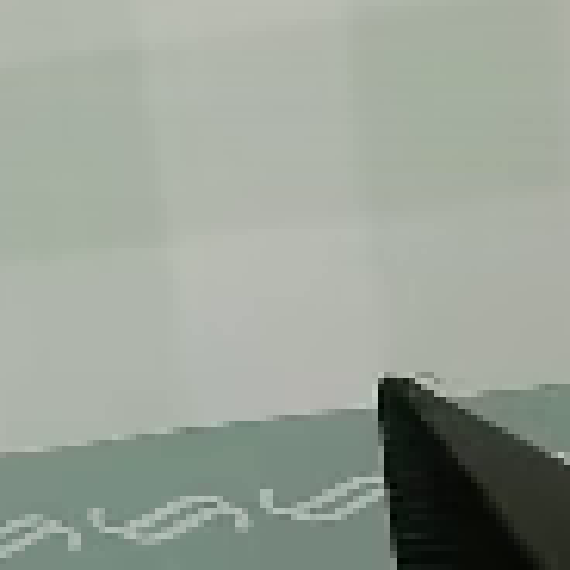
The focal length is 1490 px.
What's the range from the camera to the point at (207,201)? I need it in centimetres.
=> 29.0 centimetres
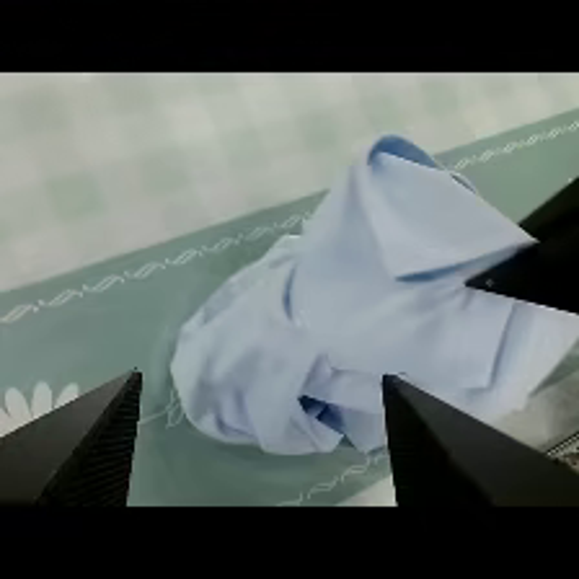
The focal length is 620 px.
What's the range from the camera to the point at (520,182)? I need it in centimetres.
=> 66.2 centimetres
